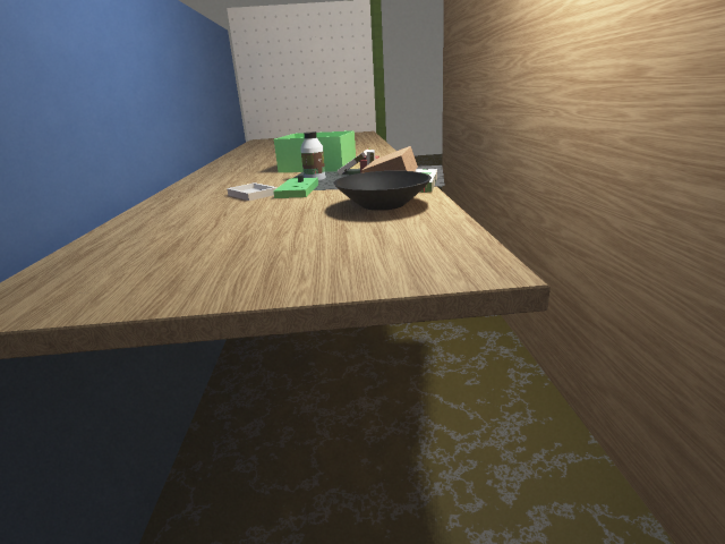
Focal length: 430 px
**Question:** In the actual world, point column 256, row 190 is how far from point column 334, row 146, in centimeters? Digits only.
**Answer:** 27.6

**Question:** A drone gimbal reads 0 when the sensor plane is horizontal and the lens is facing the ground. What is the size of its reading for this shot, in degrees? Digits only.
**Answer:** 67

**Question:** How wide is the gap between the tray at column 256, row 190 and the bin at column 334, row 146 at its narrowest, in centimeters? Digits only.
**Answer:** 20.8

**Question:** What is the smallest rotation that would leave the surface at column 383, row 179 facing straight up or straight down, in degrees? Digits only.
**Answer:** 46

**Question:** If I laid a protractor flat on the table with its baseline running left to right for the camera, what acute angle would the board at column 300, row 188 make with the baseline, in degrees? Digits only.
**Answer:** 84

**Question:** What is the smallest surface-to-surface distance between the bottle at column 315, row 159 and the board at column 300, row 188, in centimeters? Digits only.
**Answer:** 5.2

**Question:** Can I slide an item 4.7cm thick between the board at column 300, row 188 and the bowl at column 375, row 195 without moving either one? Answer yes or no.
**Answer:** Yes.

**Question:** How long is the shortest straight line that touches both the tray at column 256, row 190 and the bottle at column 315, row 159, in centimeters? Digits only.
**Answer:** 12.8

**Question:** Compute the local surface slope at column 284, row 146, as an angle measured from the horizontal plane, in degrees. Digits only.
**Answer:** 90

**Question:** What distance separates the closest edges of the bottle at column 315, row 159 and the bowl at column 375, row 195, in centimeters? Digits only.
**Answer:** 23.0

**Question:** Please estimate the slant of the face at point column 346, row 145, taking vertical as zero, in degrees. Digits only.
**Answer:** 0

